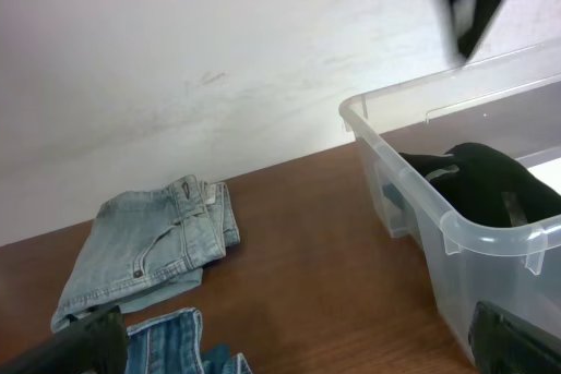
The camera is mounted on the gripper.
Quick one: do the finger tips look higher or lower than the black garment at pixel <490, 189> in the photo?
Lower.

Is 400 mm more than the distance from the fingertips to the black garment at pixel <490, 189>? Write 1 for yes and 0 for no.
1

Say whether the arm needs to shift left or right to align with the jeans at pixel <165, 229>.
Left.

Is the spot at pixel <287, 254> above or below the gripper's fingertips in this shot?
Above.

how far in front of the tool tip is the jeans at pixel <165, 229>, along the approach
Around 335 mm.

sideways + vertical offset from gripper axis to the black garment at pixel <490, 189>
164 mm right and 56 mm down.

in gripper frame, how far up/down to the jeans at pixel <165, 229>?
175 mm down.

